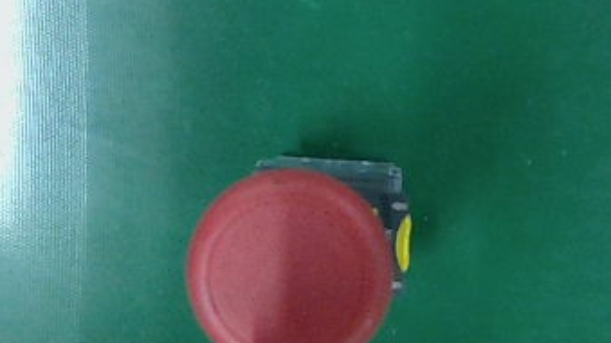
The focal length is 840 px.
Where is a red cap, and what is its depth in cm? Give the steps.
Pixel: (287, 268)
Endpoints: (188, 272), (392, 272)
Span in the image = 392 − 188 = 204 px
True span ≈ 3.9 cm
Depth = focal length × true span / span in the image = 840 × 3.9 / 204 = 16.1 cm
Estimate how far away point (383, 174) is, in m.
0.219
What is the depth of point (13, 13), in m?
0.226
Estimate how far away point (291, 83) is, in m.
0.224
